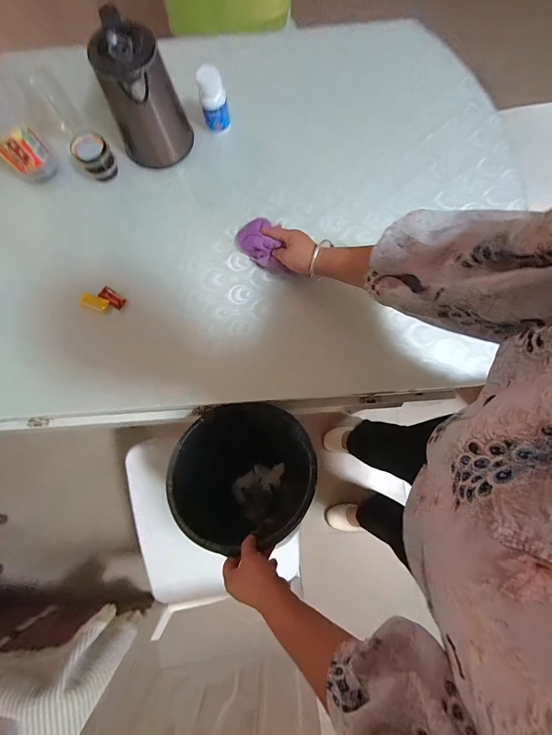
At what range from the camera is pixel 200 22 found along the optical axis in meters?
1.190

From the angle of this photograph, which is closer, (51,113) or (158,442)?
(51,113)

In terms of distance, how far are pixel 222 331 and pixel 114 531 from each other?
101.4 cm

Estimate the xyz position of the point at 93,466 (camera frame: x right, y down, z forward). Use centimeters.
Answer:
(-68.1, 37.0, 122.3)

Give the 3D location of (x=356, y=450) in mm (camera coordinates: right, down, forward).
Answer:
(286, 296, 1161)

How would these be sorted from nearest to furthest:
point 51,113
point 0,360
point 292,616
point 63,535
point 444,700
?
1. point 444,700
2. point 292,616
3. point 0,360
4. point 51,113
5. point 63,535

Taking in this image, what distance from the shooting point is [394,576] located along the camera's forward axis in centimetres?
110.9

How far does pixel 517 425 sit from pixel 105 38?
77.9 cm

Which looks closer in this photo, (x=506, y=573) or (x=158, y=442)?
(x=506, y=573)

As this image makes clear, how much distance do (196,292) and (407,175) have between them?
493mm

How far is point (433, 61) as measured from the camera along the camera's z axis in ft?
2.183

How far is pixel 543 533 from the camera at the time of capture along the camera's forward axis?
0.658 ft

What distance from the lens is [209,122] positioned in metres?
0.674

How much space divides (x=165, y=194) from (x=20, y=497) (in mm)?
1088

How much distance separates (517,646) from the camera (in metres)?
0.185

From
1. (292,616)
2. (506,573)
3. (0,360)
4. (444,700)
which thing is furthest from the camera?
(0,360)

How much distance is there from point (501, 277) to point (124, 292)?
598 mm

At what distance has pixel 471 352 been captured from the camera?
1.848 ft

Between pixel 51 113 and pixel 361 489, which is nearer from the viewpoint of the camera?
pixel 51 113

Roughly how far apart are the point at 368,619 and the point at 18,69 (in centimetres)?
161.3

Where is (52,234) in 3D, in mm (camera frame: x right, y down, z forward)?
(-445, -265, 653)

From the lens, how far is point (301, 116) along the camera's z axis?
74.0cm

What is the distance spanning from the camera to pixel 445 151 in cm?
67.7
